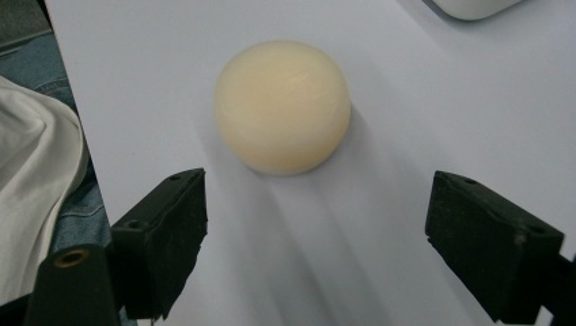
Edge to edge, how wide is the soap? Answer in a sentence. It measures about 2.4 inches.
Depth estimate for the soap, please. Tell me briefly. 5.1 inches.
